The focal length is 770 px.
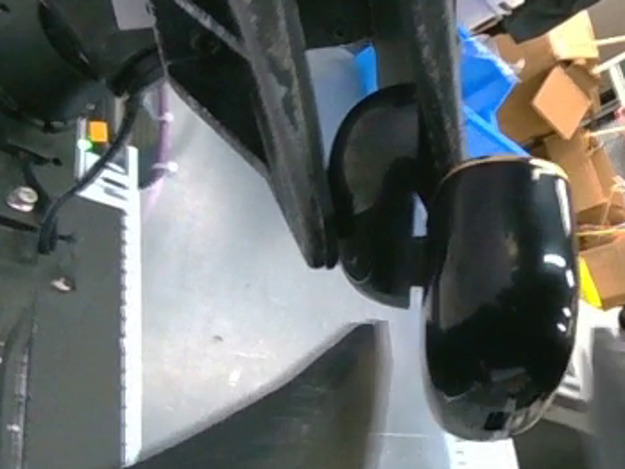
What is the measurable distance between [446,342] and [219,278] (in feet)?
1.61

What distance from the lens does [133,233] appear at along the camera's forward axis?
0.55 m

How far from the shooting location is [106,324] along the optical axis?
497 millimetres

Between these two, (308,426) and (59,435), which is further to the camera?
(59,435)

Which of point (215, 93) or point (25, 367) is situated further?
point (25, 367)

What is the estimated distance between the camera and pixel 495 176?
0.350 feet

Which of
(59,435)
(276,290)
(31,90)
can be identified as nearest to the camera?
(59,435)

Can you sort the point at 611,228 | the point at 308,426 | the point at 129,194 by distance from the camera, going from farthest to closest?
the point at 611,228 > the point at 129,194 > the point at 308,426

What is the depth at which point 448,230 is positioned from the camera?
108mm

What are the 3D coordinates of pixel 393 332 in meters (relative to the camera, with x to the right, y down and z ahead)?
(0.077, 0.091, 0.724)

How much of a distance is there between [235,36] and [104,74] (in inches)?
12.79

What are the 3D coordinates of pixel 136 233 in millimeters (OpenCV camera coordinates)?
(-112, 0, 548)

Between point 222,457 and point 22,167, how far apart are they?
446mm

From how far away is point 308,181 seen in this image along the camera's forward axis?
4.93 inches

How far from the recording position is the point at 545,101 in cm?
306.9

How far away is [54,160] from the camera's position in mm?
518

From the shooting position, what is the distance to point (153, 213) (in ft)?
1.86

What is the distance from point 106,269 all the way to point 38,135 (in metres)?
0.09

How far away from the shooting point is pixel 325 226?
0.413 feet

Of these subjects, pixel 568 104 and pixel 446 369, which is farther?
pixel 568 104

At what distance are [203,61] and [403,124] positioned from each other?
65mm

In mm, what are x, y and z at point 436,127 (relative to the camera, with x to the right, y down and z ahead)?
(20, -18, 126)

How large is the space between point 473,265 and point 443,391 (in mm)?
20
